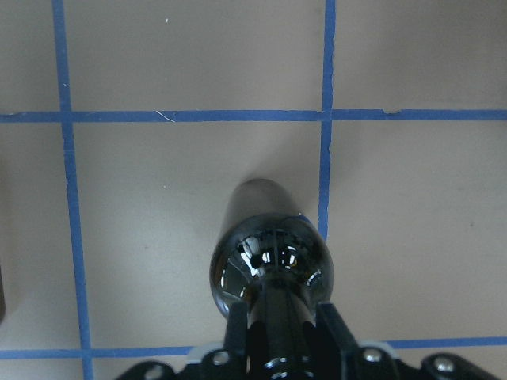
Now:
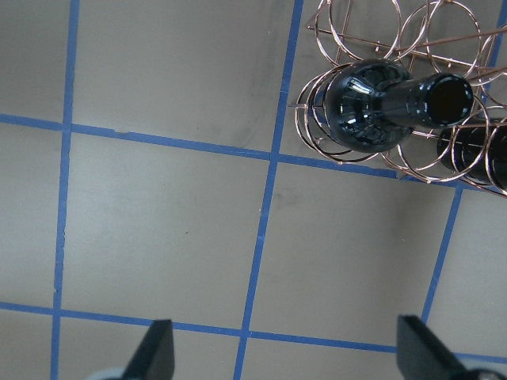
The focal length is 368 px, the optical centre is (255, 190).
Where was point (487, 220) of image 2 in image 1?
out of view
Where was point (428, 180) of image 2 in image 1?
out of view
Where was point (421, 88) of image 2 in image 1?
out of view
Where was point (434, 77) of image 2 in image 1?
out of view
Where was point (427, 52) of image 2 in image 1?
out of view
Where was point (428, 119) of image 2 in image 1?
moved
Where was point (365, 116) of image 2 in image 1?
out of view
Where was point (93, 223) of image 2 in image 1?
[360, 229]
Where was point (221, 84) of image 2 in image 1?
out of view
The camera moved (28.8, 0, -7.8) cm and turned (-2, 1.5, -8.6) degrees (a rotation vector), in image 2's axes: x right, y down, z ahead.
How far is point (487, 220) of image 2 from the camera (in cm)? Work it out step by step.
In image 1: out of view, so can't triangulate
Depth: about 46.8 cm
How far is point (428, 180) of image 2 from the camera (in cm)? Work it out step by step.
In image 1: out of view, so can't triangulate
Depth: about 34.5 cm
